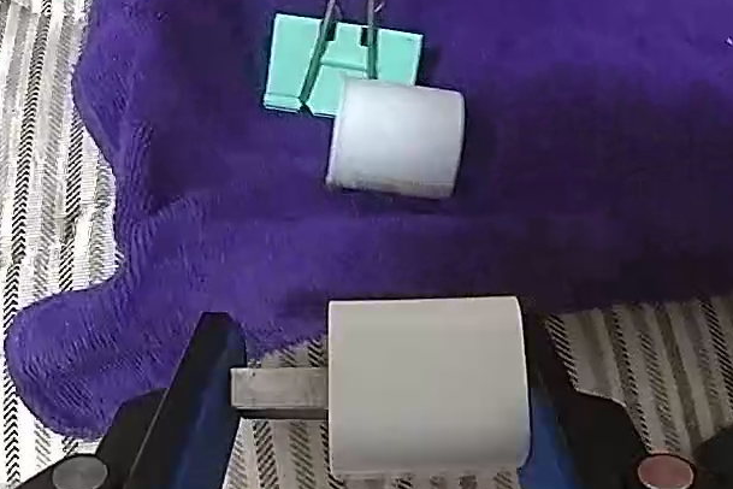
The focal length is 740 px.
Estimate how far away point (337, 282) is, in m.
0.153
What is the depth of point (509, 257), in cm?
15.9
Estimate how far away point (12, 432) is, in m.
0.159
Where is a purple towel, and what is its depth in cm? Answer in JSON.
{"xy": [685, 110], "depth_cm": 22.6}
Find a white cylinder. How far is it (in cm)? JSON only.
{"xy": [425, 376], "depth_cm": 9.9}
